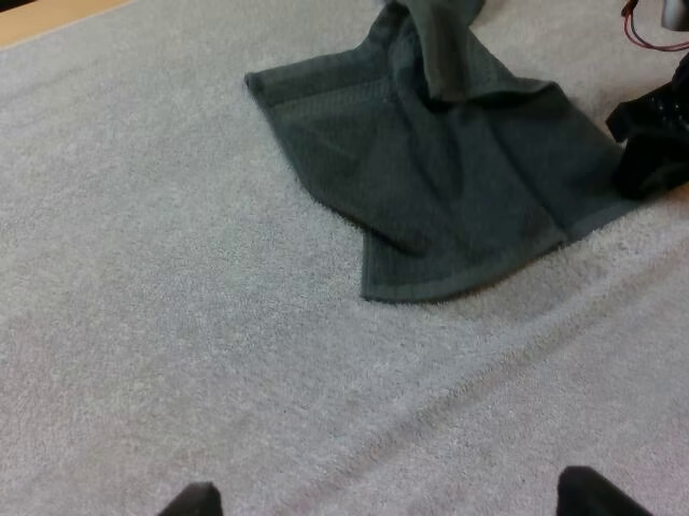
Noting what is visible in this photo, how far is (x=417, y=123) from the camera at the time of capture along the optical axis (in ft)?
1.654

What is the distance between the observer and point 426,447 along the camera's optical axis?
385 millimetres

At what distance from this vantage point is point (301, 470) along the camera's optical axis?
37.8 cm

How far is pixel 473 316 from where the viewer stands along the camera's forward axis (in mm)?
431

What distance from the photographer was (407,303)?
437 mm

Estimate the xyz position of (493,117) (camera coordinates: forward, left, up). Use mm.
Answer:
(514, -108, 118)

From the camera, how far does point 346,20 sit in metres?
0.582

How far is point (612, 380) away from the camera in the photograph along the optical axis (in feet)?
1.360

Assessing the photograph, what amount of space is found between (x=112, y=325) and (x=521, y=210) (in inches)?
11.33

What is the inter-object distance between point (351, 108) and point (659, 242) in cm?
25.0

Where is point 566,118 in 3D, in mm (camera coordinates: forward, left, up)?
(521, -167, 119)

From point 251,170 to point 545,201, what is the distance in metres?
0.217

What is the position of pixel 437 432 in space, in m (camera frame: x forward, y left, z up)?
(0.390, -0.049, -0.097)

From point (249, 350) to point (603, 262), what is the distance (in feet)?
0.822

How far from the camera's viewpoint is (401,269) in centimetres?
44.5

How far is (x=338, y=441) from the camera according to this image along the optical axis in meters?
0.386

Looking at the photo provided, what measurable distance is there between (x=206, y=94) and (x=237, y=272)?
0.171m

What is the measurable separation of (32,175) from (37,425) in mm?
192
